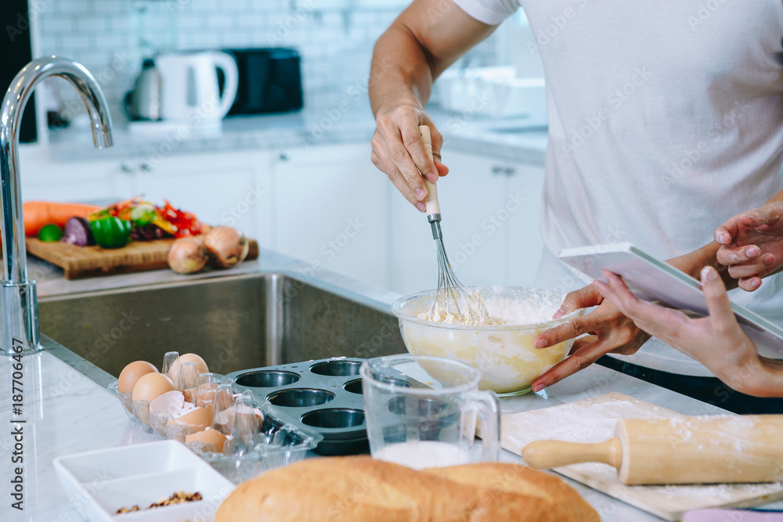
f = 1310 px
**The glass measuring cup at x=428, y=412: how wide? (Unit: m) Just the number.**
0.13

**How far is the whisk at x=445, y=274 from me, looking through this camera? (Unit: m) Just the number.**
1.60

**Report the longest visible dimension of the glass mixing bowl at x=490, y=341. (Unit: m) Just the number.**
0.19

